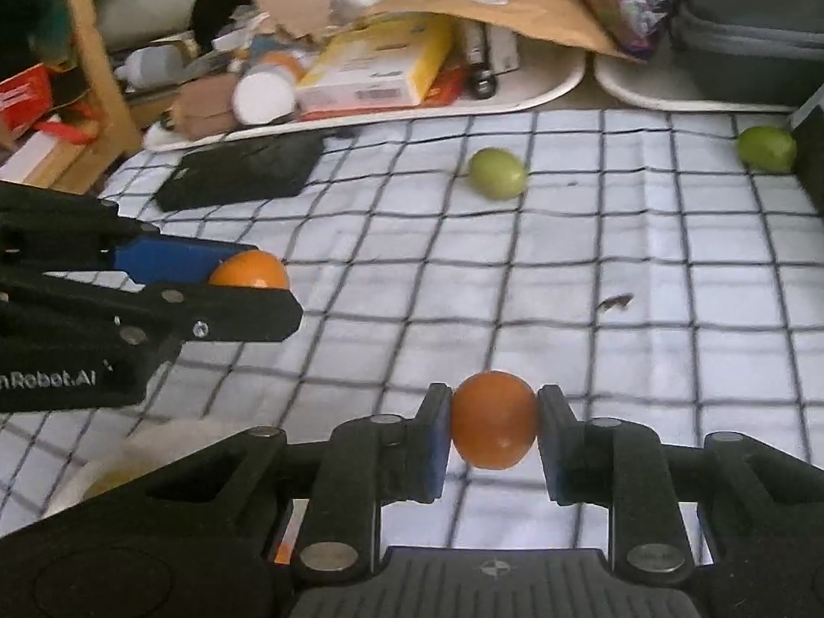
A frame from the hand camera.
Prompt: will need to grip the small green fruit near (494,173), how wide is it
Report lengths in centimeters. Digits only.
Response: 3.5

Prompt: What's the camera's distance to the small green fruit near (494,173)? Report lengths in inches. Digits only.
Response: 12.7

